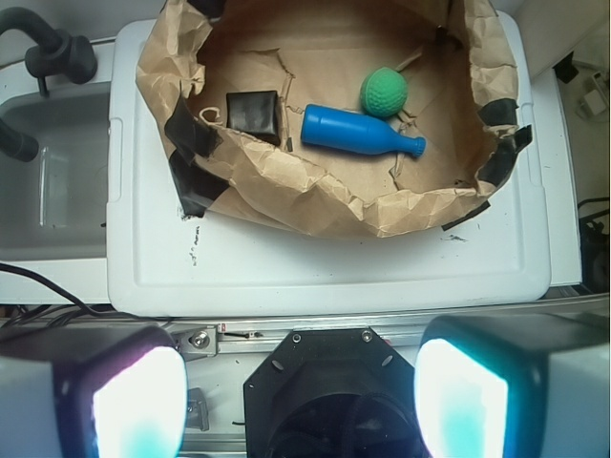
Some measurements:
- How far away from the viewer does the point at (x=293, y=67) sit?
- About 11.9 inches.
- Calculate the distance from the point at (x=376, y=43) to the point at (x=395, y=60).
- About 1.0 inches.
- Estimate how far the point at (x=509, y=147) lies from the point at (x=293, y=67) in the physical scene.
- About 8.1 inches.
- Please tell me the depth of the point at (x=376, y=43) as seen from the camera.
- About 12.0 inches.
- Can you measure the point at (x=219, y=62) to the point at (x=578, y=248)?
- About 16.2 inches.
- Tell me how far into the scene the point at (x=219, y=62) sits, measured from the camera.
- About 12.0 inches.
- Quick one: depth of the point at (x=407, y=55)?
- About 11.9 inches.
